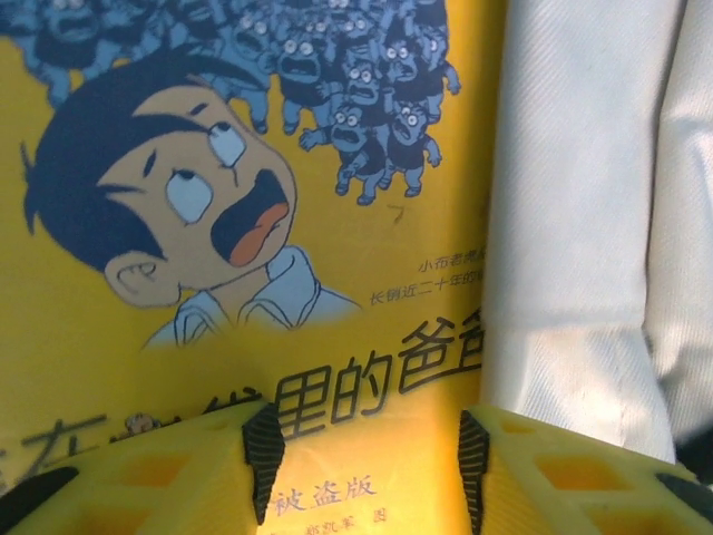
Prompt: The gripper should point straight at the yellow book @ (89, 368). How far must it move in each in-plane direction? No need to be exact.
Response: left by 5 cm and up by 2 cm

